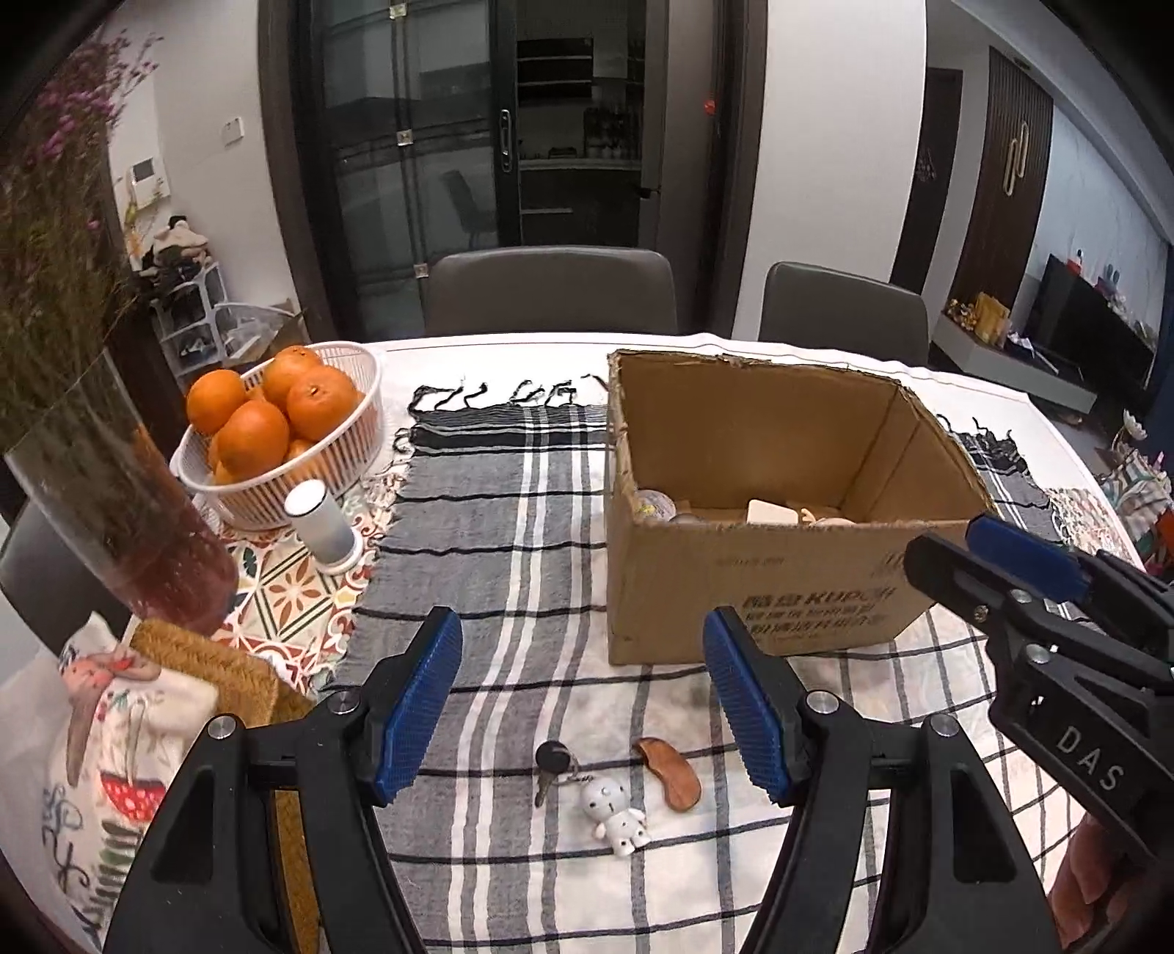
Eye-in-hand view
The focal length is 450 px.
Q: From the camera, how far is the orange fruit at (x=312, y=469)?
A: That's 348 mm.
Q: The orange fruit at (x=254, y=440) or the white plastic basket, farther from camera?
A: The white plastic basket lies farther out.
